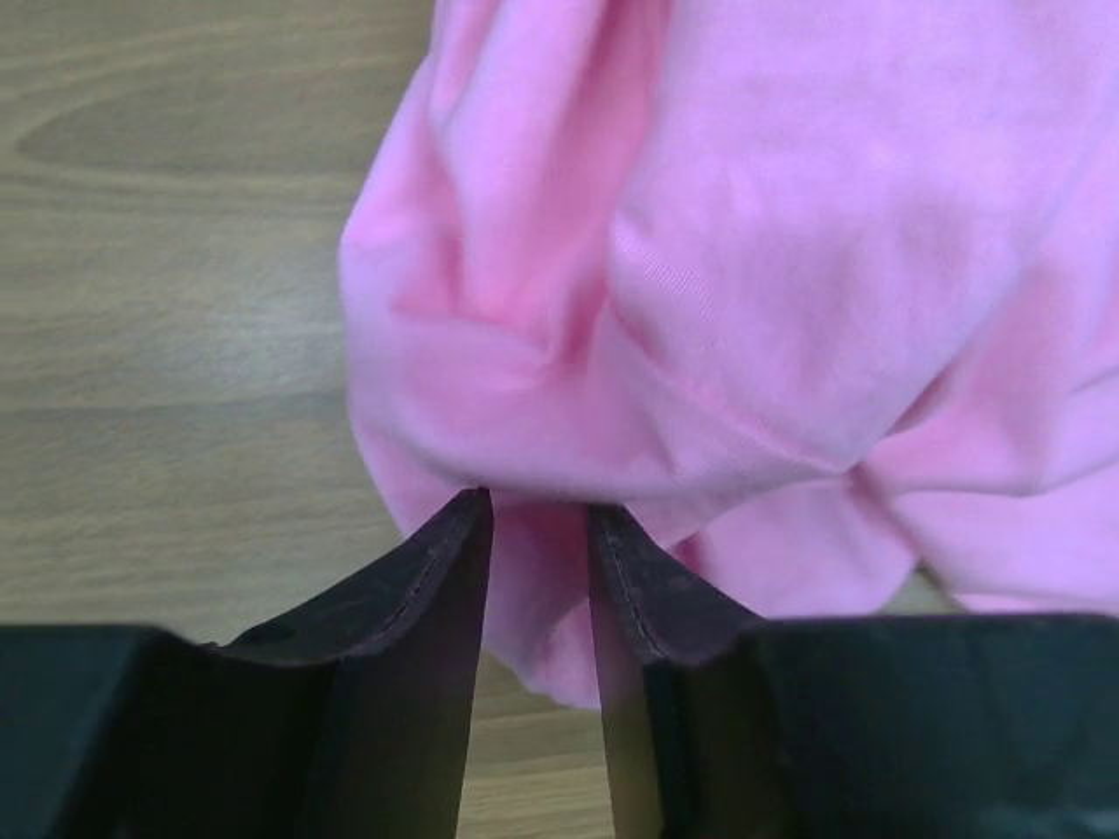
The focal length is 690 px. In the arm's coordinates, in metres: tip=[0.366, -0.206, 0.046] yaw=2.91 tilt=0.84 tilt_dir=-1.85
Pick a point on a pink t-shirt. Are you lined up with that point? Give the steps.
Pink t-shirt: at (787, 263)
Spot straight below the gripper: (537, 503)
Gap right in the image ≈ 0.038 m
Gap up in the image ≈ 0.044 m
Image right, in the arm's axes = (cos(yaw), sin(yaw)) = (cos(2.91), sin(2.91)) = (-0.973, 0.230)
Image up, in the arm's axes = (-sin(yaw), cos(yaw)) = (-0.230, -0.973)
Move = gap right × image right + gap up × image up = 0.038 × (-0.973, 0.230) + 0.044 × (-0.230, -0.973) = (-0.047, -0.034) m
New position = tip + move = (0.366, -0.206) + (-0.047, -0.034) = (0.319, -0.240) m
Length of the move = √((-0.047)² + (-0.034)²) = 0.058 m
Lined up (within 0.02 m)? 0.058 ≥ 0.02, so no
